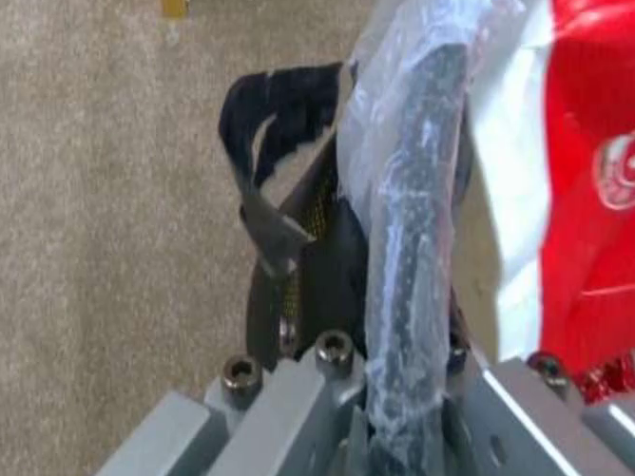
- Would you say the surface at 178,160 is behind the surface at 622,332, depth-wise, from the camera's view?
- Yes
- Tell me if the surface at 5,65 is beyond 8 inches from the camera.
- Yes
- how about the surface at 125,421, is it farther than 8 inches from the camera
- Yes
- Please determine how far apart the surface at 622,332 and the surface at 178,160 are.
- 16 inches
